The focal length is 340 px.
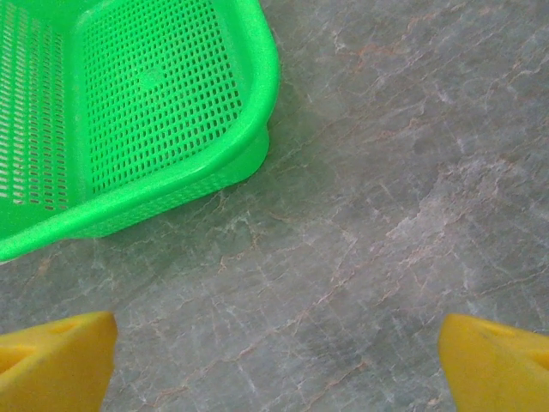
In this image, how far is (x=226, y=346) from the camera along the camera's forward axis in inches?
9.76

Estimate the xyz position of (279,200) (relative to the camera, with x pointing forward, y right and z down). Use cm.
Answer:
(27.0, 0.1, -0.2)

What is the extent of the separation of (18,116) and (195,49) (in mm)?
180

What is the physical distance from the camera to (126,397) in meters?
0.26

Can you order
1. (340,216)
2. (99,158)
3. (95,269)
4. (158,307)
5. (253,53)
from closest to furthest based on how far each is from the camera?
(253,53) < (340,216) < (158,307) < (95,269) < (99,158)

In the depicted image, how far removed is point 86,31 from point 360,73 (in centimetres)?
34.7

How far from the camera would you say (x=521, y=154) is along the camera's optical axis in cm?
22.8

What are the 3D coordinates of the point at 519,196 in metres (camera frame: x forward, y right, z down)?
(0.221, 0.160, -0.004)

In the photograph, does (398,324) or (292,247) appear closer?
(398,324)

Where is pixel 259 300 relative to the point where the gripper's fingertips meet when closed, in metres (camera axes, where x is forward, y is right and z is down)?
(0.158, -0.014, 0.038)

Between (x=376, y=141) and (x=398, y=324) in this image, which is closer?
(x=398, y=324)

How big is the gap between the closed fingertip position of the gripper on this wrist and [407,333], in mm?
157

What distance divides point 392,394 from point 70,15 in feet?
1.69

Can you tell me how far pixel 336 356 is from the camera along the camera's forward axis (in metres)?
0.22

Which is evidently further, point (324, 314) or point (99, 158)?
point (99, 158)

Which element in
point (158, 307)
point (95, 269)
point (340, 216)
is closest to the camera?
point (340, 216)

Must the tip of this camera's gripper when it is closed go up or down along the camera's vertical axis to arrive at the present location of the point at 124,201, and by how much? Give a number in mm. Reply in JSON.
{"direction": "up", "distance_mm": 36}

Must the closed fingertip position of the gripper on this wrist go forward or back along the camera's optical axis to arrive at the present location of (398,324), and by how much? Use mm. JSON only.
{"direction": "forward", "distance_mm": 126}

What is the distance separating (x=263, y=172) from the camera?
282 mm

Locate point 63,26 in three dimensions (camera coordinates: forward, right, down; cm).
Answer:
(40.2, -26.0, -21.4)

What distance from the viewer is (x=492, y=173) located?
230 mm

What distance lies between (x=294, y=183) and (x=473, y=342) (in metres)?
0.20

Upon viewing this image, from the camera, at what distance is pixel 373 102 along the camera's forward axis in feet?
0.89

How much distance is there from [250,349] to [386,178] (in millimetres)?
161

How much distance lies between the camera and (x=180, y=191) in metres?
0.24

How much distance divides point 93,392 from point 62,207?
0.904 ft

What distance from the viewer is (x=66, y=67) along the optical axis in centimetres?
38.4
